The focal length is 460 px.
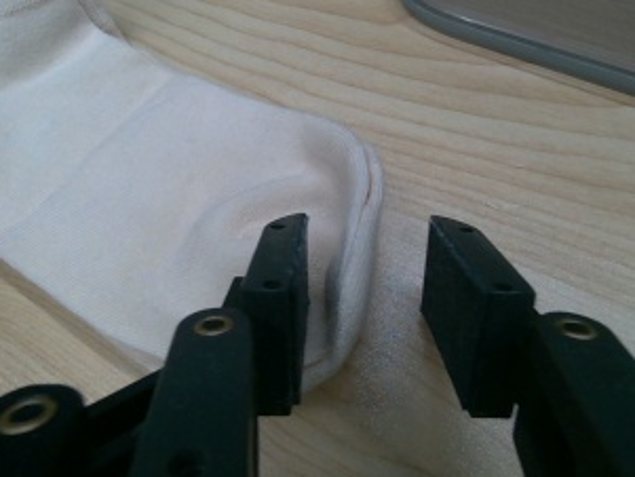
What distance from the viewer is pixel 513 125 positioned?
0.449ft

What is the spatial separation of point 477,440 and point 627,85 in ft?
0.387

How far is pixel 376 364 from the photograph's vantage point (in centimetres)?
10.5

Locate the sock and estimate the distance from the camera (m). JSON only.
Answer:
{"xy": [148, 197], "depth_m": 0.120}

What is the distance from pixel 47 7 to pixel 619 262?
0.184 meters

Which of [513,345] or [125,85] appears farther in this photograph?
[125,85]

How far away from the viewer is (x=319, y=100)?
0.490 ft

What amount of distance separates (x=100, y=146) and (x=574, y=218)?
0.134 metres

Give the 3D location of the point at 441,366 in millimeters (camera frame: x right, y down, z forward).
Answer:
(28, 29, 103)

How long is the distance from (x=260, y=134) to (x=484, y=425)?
9.2cm

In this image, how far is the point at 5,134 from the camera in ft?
0.446

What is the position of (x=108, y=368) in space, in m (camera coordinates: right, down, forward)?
(-0.044, 0.028, 0.098)

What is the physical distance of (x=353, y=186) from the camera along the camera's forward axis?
0.361ft

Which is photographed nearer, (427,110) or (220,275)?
(220,275)

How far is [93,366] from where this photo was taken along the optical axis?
104 millimetres

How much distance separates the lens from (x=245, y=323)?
66 millimetres

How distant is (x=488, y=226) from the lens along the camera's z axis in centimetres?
12.0

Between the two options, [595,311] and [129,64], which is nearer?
[595,311]
